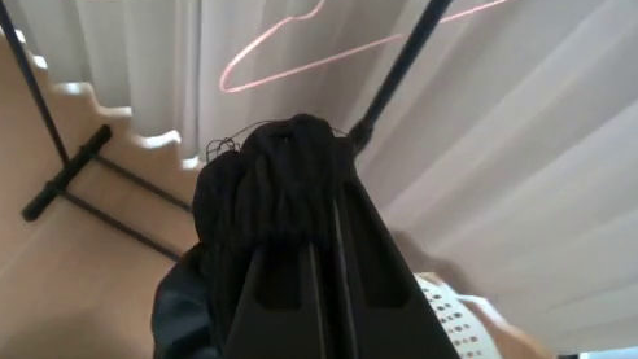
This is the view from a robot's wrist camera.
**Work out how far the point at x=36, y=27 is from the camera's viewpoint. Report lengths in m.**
1.237 m

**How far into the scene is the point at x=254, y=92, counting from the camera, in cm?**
110.2 cm

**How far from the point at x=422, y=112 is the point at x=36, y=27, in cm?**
116.5 cm

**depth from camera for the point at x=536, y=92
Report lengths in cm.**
77.4 cm

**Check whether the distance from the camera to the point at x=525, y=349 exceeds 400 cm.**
no

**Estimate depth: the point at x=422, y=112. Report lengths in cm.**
96.2 cm

